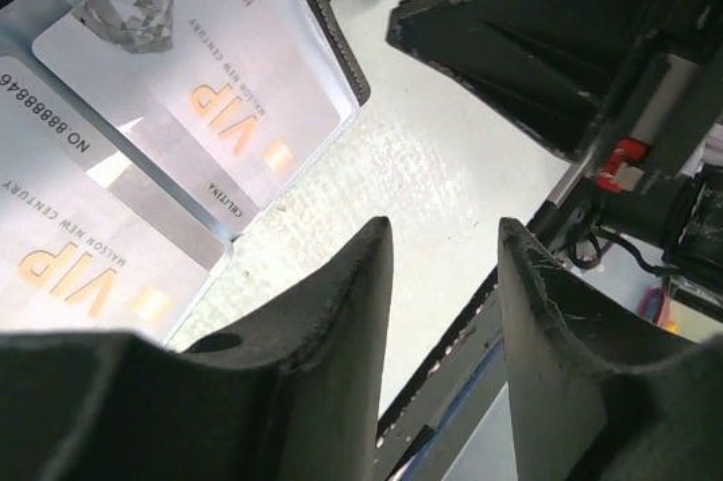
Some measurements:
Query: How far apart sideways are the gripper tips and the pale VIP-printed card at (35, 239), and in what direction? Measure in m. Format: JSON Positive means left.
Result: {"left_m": 0.095}
